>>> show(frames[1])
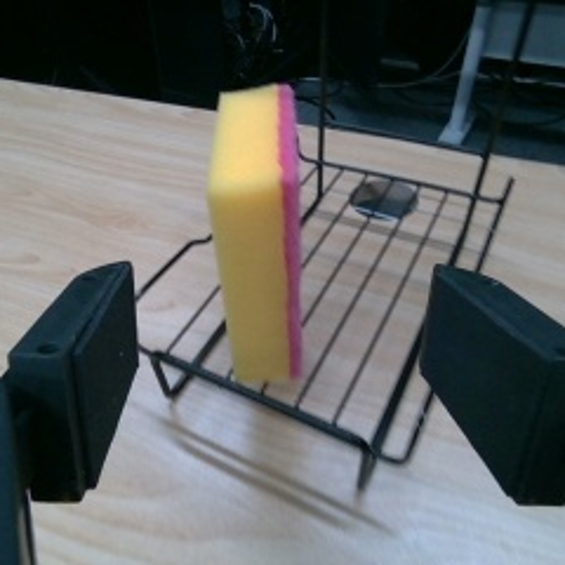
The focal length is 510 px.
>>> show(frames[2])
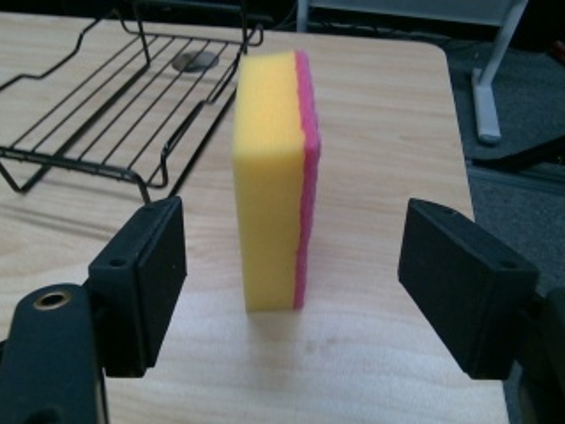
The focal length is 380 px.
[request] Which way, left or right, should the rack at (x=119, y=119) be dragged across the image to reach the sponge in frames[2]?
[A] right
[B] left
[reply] A
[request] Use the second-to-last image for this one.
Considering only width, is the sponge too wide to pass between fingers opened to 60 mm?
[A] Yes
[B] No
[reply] B
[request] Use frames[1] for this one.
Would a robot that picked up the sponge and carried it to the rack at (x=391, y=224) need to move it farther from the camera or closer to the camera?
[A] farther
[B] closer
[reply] A
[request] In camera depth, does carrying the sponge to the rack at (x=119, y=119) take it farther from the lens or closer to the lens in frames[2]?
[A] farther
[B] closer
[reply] A
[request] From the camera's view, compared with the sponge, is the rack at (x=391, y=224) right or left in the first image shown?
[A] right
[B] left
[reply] A
